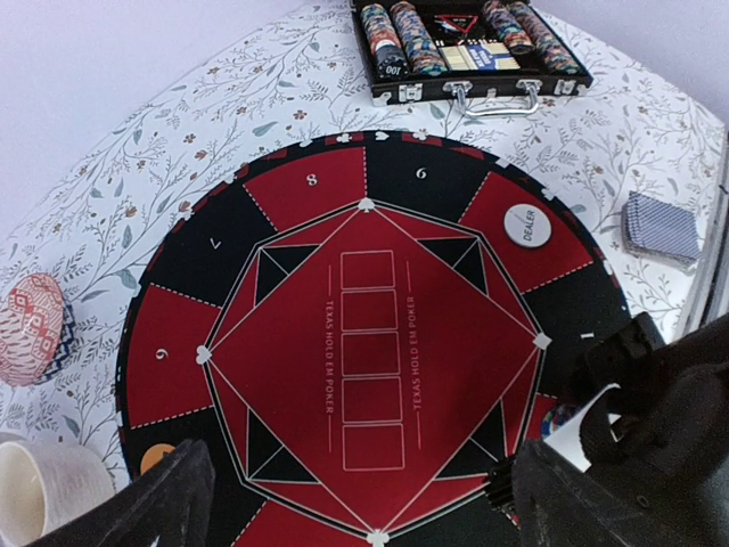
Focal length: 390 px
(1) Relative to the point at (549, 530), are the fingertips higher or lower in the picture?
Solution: higher
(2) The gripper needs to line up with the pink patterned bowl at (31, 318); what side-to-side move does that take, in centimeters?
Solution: 35.9 centimeters to the left
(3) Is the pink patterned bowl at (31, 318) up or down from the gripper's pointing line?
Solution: down
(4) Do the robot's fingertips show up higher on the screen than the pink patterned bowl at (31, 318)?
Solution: no
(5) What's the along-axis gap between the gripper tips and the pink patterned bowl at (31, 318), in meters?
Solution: ~0.197 meters
